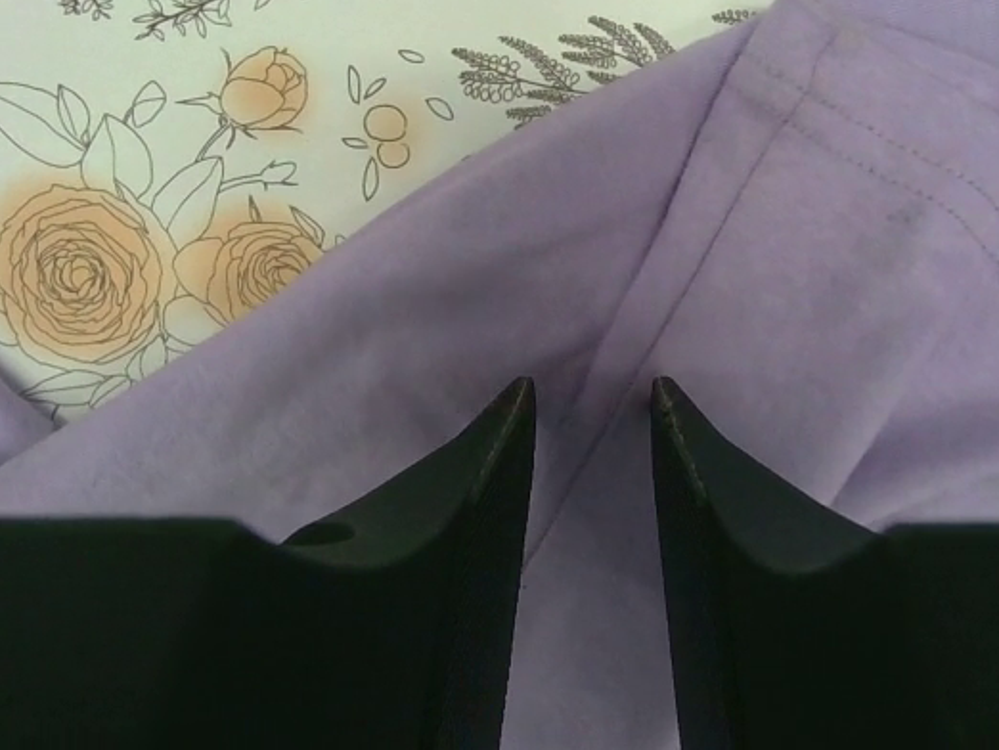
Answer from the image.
To reach the floral cloth at pixel 242,52, does the lavender fabric at pixel 896,215 need to go left or right, judging by the image? left
do the fingertips undershoot the floral cloth at pixel 242,52 when the gripper goes 3 cm forward? Write 1 for yes and 0 for no. 1
Determine whether the lavender fabric at pixel 896,215 is down or up from the floral cloth at pixel 242,52 in the image. down
